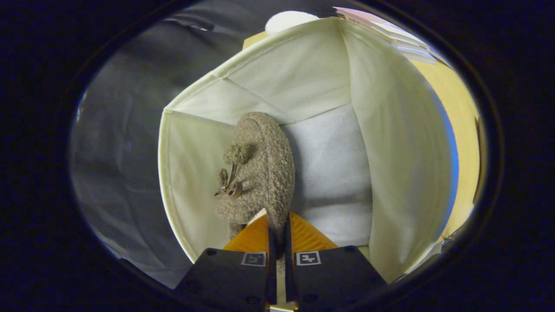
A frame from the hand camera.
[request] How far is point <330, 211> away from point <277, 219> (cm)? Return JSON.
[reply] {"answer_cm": 10.3}
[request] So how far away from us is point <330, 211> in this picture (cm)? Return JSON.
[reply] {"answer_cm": 17.7}
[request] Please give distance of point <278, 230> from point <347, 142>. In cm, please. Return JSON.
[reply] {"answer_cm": 14.0}
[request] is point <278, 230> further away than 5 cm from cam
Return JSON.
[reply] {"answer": true}
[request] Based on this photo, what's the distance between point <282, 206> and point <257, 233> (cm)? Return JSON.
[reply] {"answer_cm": 3.3}
